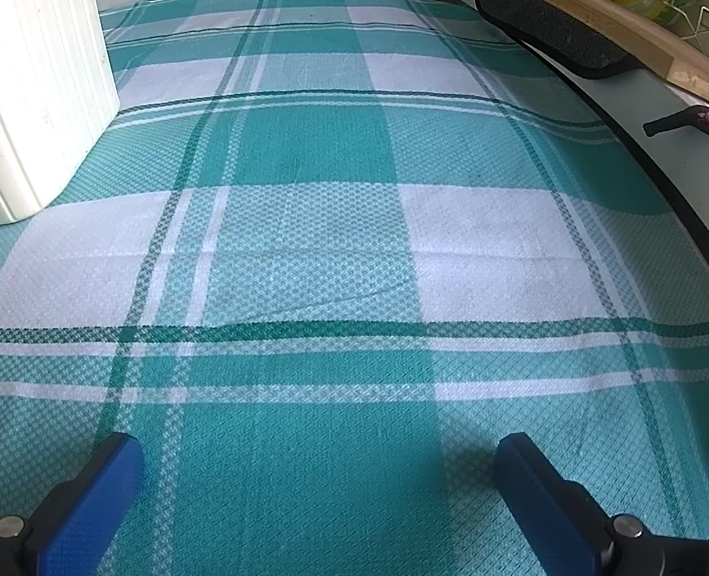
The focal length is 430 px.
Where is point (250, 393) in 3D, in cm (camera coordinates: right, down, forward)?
(-3.0, 3.0, 11.8)

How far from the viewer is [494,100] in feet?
0.84

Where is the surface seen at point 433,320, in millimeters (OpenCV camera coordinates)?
(26, 10, 139)

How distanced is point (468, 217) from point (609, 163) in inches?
5.18

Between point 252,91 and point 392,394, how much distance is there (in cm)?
20.8

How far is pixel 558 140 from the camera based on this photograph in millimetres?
231

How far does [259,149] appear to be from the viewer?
0.20 m

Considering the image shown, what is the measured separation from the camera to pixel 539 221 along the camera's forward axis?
178 millimetres

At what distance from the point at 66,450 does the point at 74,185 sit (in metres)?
0.14

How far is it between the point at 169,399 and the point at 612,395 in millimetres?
144

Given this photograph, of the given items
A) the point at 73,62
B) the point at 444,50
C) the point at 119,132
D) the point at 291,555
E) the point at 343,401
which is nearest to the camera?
the point at 291,555

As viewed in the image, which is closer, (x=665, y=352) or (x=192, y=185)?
(x=665, y=352)

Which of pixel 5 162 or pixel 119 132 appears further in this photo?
pixel 119 132

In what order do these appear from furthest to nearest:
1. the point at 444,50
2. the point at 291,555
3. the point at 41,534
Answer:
the point at 444,50 > the point at 291,555 > the point at 41,534

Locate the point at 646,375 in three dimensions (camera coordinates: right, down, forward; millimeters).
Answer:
(110, 31, 130)

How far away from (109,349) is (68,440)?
0.03 metres

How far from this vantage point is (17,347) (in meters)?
0.12

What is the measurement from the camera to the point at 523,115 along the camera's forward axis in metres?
0.25

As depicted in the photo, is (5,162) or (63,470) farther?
(5,162)

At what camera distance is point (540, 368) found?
129mm

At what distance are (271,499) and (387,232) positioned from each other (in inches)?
4.16

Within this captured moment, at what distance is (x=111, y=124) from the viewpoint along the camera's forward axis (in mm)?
217

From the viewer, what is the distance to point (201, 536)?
90mm
